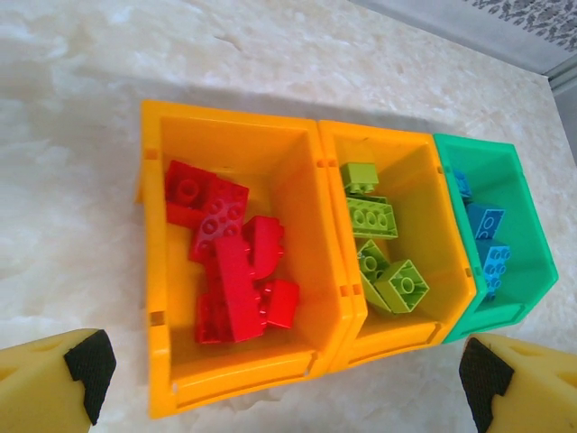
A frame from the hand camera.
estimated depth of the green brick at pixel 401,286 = 11 in.
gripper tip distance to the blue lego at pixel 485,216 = 13 in.
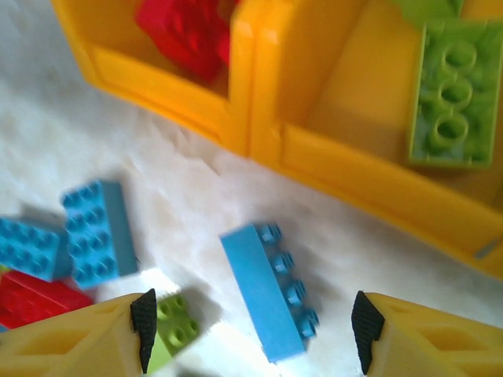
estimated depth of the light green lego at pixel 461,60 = 5 in.
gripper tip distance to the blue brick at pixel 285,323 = 2 in.
